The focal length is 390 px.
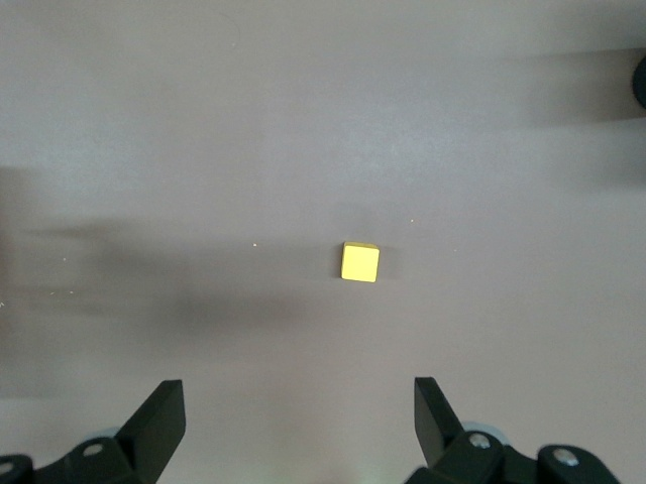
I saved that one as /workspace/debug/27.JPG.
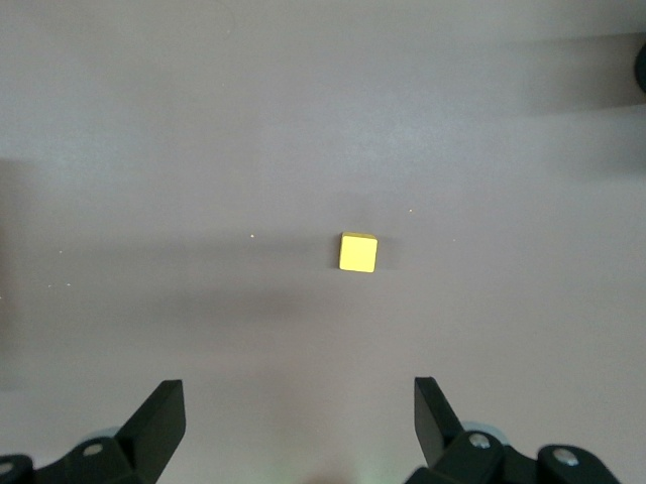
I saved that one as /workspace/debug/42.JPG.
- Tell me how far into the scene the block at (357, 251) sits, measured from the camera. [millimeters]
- 564 mm.
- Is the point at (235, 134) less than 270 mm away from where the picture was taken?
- No.
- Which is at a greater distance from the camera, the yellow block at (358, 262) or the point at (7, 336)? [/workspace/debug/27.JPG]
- The point at (7, 336).
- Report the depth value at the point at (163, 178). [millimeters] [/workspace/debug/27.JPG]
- 606 mm.
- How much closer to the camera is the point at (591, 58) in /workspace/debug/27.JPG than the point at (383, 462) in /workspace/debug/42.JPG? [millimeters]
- 118 mm.
